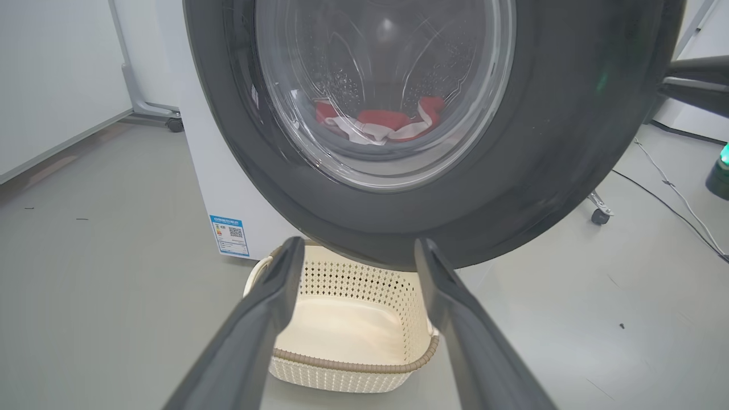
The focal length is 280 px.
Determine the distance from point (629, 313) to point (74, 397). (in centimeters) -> ~112.5 cm
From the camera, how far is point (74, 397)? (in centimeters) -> ~38.7 cm
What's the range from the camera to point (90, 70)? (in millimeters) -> ~833 mm
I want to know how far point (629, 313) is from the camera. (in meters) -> ~0.656 m
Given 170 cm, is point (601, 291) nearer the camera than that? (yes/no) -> Yes
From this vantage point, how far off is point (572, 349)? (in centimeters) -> ~56.3 cm
